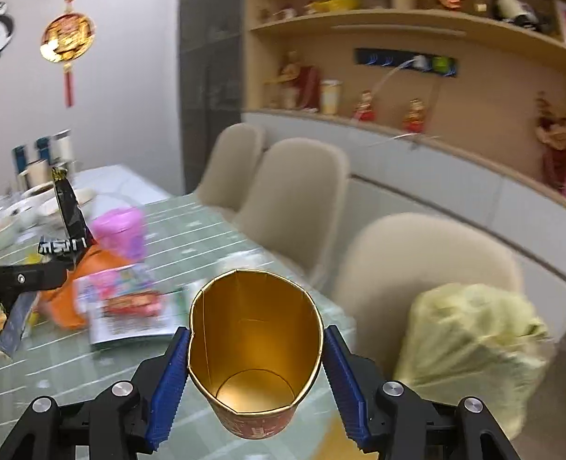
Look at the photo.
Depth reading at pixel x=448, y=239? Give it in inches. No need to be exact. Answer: around 17 in
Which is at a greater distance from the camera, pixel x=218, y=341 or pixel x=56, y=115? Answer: pixel x=56, y=115
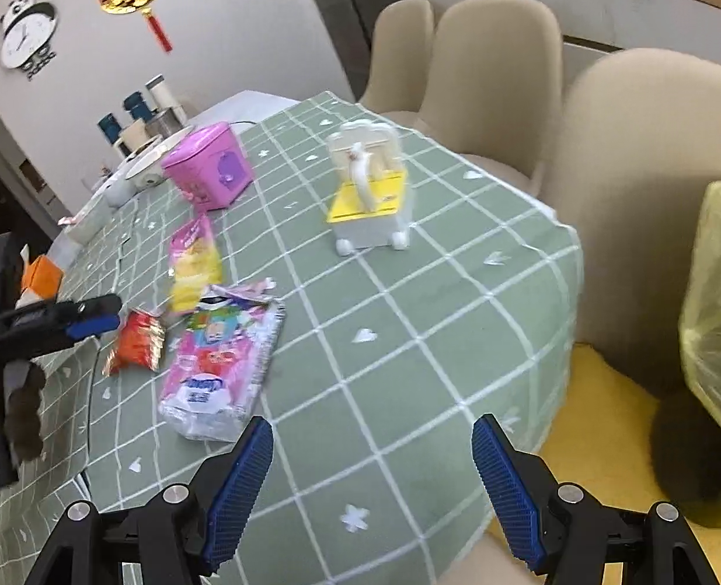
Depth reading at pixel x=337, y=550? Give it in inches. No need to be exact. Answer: around 6 in
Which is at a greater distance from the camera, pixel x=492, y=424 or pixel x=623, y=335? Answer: pixel x=623, y=335
